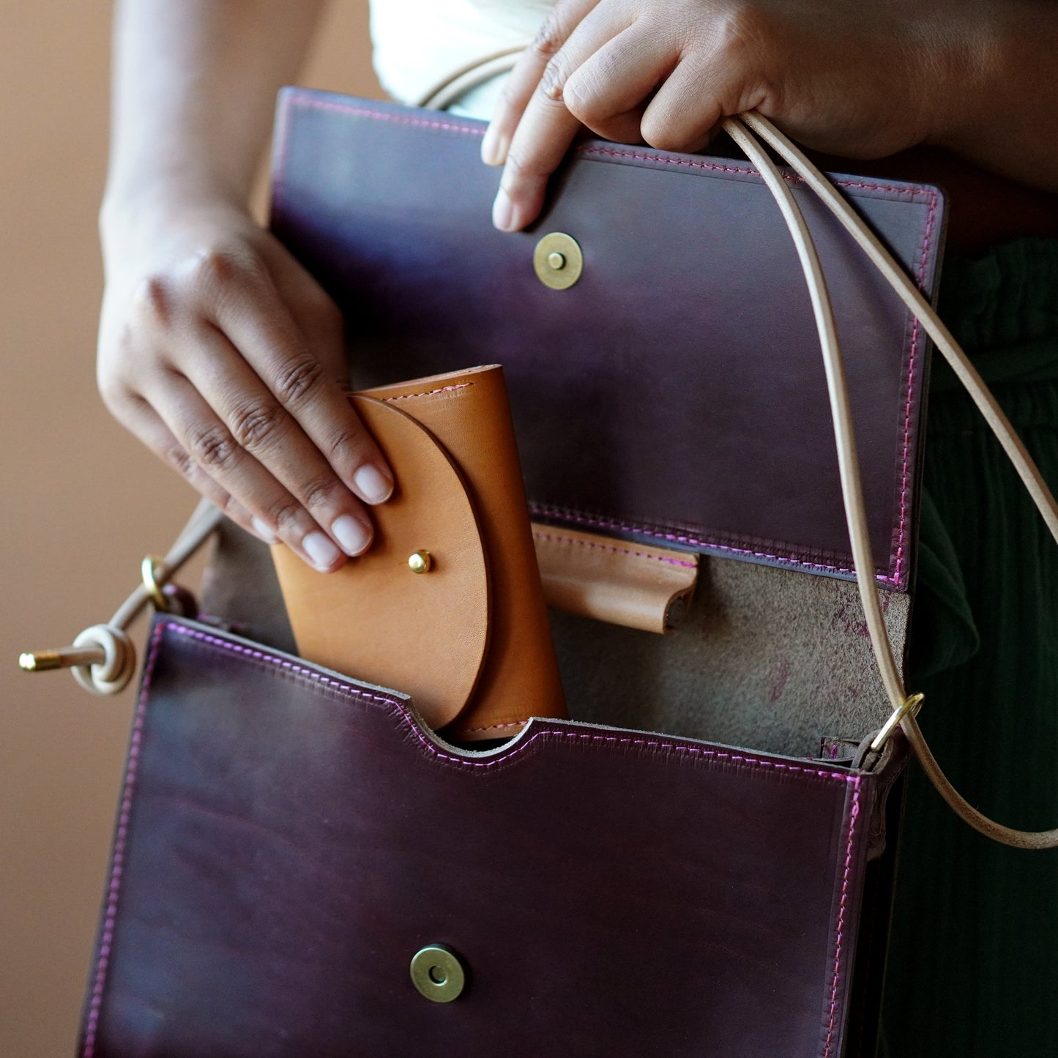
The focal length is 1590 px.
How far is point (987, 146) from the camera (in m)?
0.521
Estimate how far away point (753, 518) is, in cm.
52.3
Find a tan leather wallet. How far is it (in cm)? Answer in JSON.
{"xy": [456, 560], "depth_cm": 53.0}
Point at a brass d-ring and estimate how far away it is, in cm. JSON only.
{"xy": [896, 720], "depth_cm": 48.4}
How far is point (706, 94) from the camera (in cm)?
48.6
